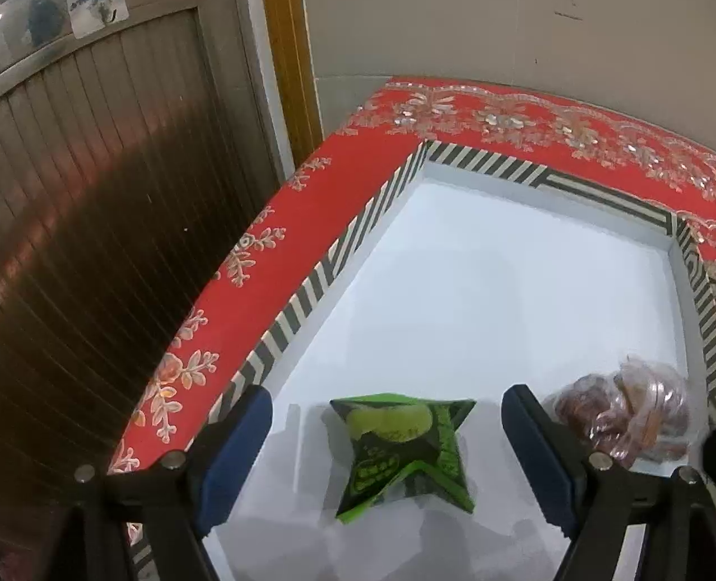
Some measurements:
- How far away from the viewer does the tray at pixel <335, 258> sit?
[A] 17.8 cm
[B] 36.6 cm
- A
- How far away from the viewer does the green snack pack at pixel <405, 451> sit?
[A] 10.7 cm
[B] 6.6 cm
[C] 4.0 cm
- A
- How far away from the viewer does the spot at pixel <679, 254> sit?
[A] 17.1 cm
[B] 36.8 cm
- A
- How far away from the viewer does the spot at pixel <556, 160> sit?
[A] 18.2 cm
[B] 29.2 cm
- B
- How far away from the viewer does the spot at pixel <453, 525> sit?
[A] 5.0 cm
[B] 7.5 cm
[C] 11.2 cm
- C
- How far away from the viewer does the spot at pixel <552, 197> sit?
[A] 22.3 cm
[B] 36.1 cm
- A
